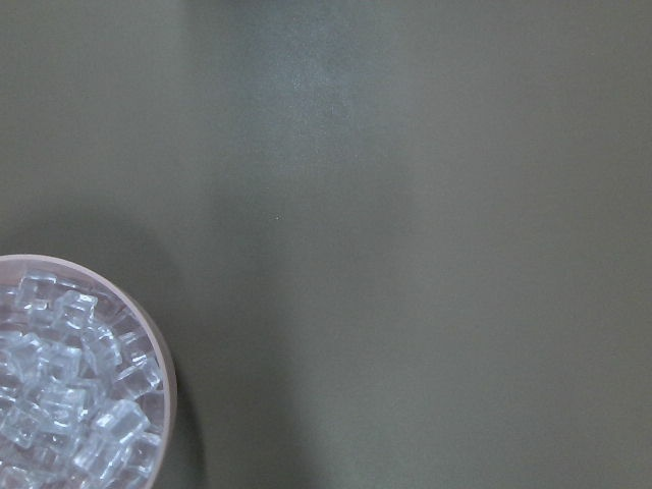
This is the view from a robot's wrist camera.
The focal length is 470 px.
range to pixel column 292, row 79 (centimeters): 42.0
measured depth of pixel column 431, row 153 (centimeters): 41.0
lens-to-pixel column 266, row 109 distance (centimeters): 41.6
depth to pixel column 138, row 208 (centimeters): 40.7
true distance pixel column 266, row 109 to pixel column 431, row 153 (centimeters): 15.0
straight-line distance pixel column 138, row 208 to pixel column 292, row 79 (centimeters): 17.6
